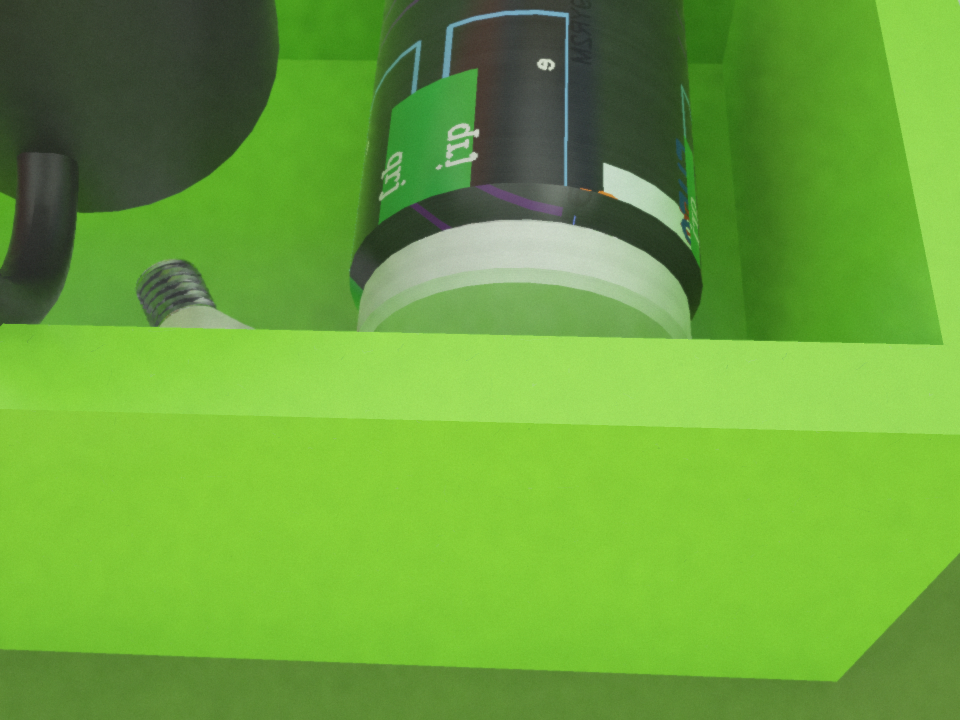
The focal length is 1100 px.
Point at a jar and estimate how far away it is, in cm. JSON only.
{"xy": [529, 172], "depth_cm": 21.4}
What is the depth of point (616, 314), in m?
0.215
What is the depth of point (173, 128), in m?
0.190
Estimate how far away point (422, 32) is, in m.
0.247
